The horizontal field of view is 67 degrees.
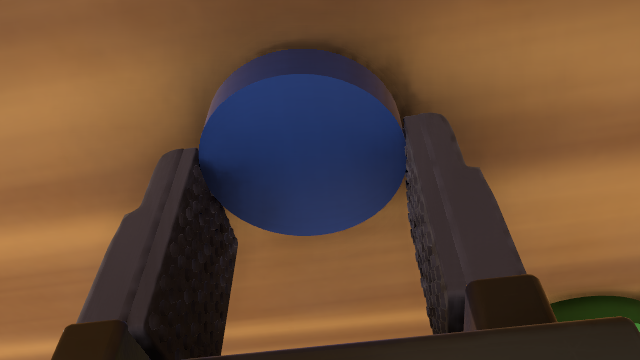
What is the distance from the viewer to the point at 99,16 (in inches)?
4.47

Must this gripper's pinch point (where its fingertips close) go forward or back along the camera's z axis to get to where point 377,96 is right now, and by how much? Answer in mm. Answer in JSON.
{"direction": "back", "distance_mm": 22}

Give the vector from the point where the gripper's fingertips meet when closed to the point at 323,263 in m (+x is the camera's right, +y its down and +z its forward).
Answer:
(0.004, 0.029, 0.043)

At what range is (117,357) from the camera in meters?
0.08

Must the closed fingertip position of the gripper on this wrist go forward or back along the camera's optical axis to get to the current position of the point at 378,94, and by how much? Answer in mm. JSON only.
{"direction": "back", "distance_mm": 21}

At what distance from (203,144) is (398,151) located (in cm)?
4.8

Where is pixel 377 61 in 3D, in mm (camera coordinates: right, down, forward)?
(15, -30, 122)

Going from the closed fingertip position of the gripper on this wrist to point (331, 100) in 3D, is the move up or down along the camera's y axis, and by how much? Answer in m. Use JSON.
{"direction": "up", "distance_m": 0.020}

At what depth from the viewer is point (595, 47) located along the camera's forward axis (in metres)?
0.12

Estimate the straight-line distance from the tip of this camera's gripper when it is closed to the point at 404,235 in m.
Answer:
0.05

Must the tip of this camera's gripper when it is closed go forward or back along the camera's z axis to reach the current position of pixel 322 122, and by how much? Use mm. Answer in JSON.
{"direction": "back", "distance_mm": 19}

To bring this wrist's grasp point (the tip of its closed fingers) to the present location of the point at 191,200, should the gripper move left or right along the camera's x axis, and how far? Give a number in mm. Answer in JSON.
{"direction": "left", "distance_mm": 28}

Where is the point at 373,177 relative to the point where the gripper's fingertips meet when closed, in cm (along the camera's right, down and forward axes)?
(1.6, -0.2, -0.8)

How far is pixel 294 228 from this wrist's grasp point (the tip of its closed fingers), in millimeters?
14

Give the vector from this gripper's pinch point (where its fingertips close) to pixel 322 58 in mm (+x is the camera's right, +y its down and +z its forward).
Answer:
(3, -30, -21)

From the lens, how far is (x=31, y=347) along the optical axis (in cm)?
21.0

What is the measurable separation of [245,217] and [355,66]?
5.1 centimetres

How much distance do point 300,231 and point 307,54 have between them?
0.167 feet

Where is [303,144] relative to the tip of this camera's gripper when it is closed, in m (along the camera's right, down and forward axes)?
(-0.002, -0.010, -0.015)

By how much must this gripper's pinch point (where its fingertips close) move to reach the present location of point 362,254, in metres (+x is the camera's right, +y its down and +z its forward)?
(0.017, 0.025, 0.040)
